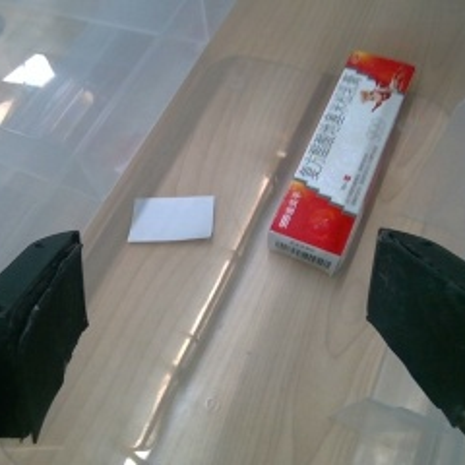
Input: Longest side of the small white paper slip — how long, in centimeters? A rough figure will do. Leave out the unit.
Output: 5
